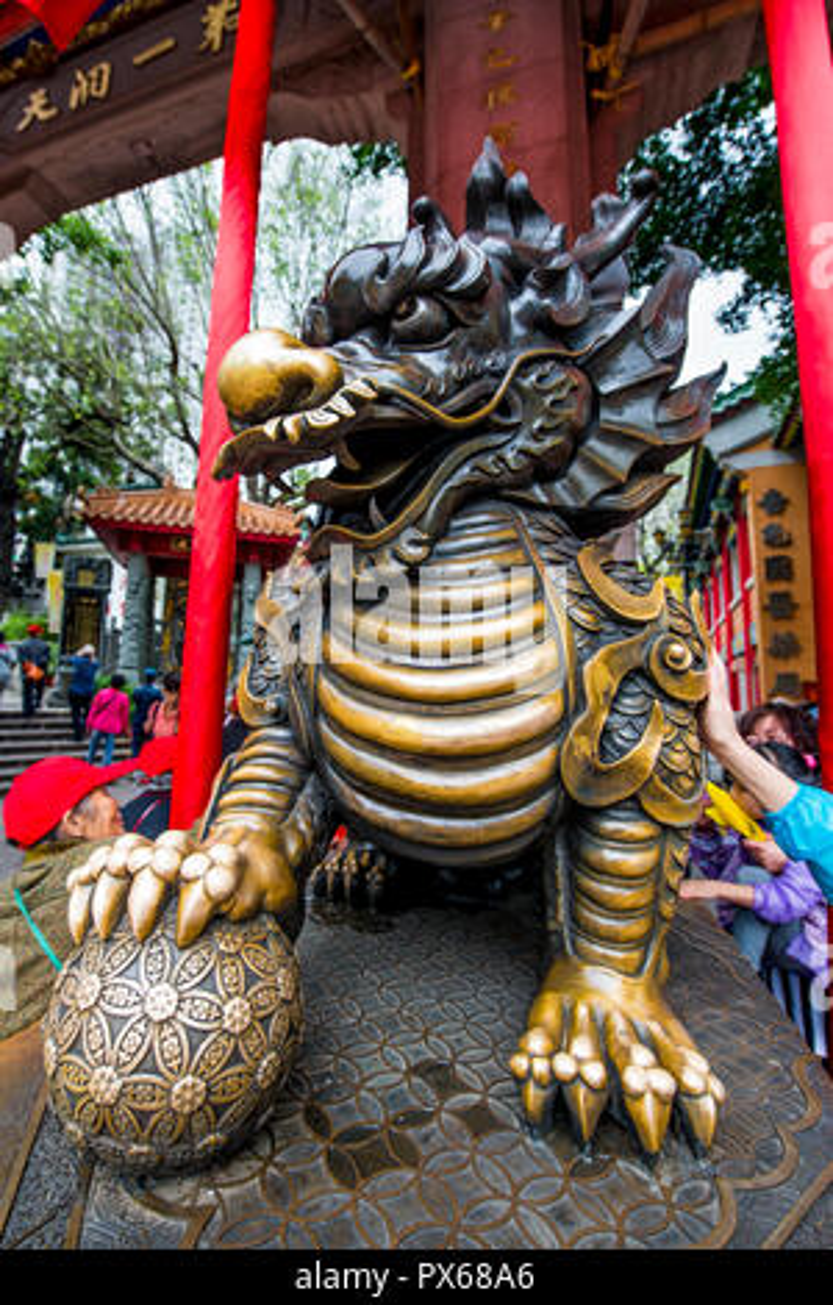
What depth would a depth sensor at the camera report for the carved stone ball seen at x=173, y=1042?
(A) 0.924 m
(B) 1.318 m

A

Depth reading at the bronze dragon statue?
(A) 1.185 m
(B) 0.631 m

A

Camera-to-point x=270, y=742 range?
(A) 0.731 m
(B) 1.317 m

B

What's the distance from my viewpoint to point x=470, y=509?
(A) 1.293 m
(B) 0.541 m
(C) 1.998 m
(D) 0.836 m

A

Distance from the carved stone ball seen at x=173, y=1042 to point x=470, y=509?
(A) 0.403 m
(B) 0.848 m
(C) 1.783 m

B

